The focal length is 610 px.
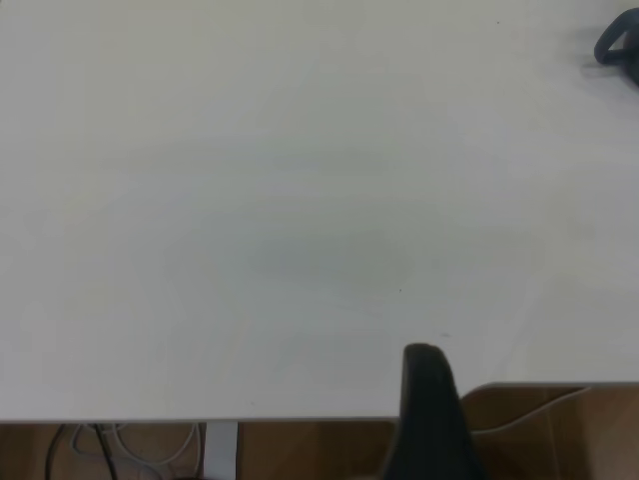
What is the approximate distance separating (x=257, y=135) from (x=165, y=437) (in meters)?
0.881

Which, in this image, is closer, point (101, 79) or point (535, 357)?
point (535, 357)

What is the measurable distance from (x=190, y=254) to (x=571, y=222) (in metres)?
0.319

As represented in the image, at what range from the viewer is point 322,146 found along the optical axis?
21.54 inches

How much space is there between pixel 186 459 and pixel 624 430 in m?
0.893

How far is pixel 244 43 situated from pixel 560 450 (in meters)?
1.057

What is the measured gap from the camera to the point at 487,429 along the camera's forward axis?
1.271 metres

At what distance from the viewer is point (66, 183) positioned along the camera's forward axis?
53.2 cm

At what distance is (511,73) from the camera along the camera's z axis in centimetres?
57.8

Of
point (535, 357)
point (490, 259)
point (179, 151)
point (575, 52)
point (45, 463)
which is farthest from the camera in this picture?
point (45, 463)

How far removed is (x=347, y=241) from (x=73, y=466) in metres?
0.983

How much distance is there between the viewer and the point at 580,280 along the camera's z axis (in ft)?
1.625

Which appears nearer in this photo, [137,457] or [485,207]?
[485,207]

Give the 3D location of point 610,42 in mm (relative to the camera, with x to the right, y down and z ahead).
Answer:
(260, -188, 566)

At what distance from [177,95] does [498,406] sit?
3.266ft

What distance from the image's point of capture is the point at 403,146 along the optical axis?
0.547 m

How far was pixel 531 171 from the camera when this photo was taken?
21.11 inches

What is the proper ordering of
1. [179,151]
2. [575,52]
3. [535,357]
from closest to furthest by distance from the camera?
[535,357]
[179,151]
[575,52]

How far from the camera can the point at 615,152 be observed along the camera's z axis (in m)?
0.544

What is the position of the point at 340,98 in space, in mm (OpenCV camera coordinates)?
(14, -138, 568)

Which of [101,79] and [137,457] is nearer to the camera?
[101,79]

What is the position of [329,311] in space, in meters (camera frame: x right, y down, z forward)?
(0.003, 0.051, 0.485)

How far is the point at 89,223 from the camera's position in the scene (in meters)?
0.517
